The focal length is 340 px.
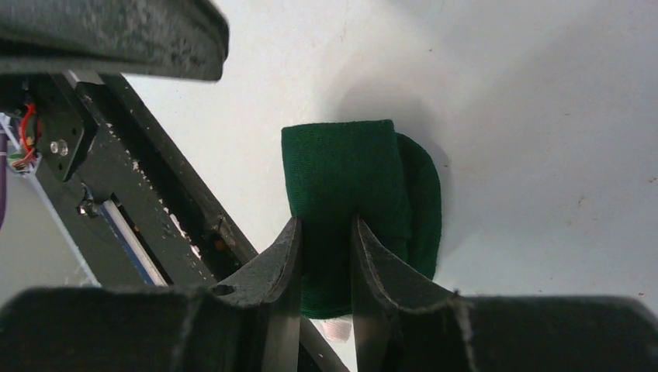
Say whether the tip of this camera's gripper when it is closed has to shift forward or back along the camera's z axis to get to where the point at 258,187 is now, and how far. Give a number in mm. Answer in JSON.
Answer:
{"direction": "forward", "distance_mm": 51}

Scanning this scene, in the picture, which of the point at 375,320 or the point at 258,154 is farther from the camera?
the point at 258,154

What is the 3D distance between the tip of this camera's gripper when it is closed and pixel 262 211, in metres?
0.065

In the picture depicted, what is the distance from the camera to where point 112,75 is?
0.856 ft

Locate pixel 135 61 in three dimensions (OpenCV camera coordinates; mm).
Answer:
(-45, -29, 76)

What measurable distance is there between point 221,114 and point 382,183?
0.122m

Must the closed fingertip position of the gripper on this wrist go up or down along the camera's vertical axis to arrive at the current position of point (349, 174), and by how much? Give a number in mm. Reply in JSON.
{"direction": "up", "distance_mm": 21}

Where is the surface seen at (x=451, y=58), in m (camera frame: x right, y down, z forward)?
(0.051, -0.055, 0.143)

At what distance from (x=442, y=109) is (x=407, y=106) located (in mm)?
16

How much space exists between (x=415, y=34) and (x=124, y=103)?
0.228 metres

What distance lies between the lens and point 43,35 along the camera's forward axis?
0.069 m

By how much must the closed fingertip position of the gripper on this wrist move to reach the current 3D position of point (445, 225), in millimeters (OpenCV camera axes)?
(54, 1, 3)

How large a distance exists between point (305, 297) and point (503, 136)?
105 mm

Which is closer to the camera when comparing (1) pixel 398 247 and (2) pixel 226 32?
(2) pixel 226 32

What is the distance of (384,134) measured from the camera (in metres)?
0.135

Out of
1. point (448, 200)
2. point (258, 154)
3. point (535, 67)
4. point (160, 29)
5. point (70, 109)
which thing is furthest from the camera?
point (70, 109)

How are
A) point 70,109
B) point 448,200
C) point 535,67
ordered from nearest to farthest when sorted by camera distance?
point 535,67
point 448,200
point 70,109

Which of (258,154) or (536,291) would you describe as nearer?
(536,291)

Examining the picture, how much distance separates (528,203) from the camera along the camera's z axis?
0.447ft

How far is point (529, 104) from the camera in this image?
132 mm

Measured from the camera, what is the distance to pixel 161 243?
247mm

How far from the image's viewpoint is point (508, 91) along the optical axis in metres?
0.135

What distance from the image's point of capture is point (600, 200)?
12.5 cm

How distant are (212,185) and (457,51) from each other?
0.531ft

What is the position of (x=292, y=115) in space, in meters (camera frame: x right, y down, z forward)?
(-0.022, -0.039, 0.183)

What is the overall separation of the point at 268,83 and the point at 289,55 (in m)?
0.020

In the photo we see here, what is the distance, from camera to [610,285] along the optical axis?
12.7cm
